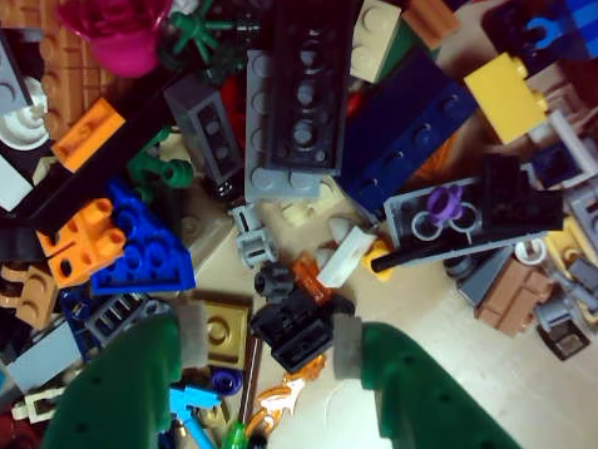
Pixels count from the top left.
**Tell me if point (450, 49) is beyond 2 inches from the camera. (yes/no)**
Yes.

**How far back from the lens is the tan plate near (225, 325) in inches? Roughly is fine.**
4

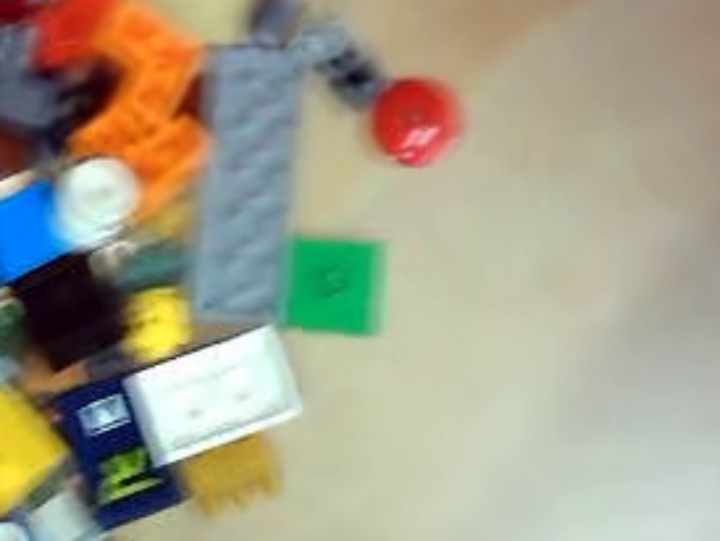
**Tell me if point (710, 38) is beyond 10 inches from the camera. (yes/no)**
No.

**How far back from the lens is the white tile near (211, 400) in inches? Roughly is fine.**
7

